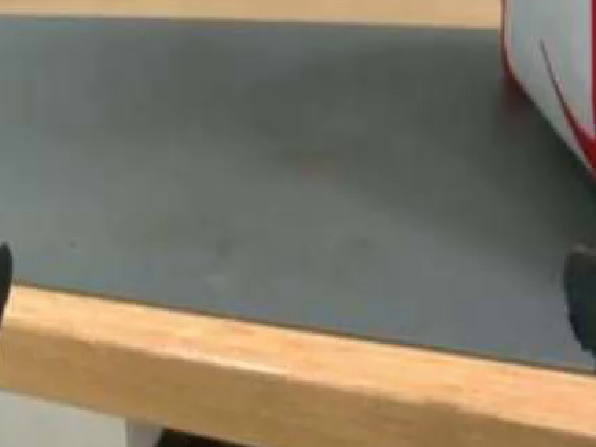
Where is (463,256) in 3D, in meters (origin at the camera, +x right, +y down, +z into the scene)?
(0.073, 0.011, 0.307)

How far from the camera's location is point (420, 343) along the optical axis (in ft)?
0.869

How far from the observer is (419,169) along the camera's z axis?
0.379 meters

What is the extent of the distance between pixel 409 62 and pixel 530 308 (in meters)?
0.276

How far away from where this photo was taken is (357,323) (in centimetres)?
27.2

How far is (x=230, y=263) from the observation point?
30.1 centimetres

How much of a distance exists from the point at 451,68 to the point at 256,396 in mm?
319

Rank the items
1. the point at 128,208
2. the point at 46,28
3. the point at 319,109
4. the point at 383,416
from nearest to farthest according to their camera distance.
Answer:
1. the point at 383,416
2. the point at 128,208
3. the point at 319,109
4. the point at 46,28

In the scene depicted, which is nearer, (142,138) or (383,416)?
(383,416)

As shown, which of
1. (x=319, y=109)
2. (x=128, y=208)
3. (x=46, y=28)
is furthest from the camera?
(x=46, y=28)

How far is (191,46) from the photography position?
1.854ft

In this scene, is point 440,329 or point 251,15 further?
point 251,15

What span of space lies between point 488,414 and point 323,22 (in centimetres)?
42.6

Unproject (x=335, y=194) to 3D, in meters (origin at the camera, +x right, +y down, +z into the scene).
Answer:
(0.019, -0.011, 0.354)

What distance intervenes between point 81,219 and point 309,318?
0.429 ft

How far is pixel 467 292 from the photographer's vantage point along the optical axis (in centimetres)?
28.6

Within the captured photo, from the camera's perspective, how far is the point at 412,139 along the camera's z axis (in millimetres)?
410

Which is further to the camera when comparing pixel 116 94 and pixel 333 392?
pixel 116 94

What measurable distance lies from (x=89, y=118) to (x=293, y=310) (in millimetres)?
226

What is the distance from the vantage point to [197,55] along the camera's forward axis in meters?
0.544

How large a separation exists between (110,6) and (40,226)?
419mm

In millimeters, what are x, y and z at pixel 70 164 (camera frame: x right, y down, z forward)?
(-133, -26, 381)

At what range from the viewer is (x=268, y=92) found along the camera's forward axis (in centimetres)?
47.7
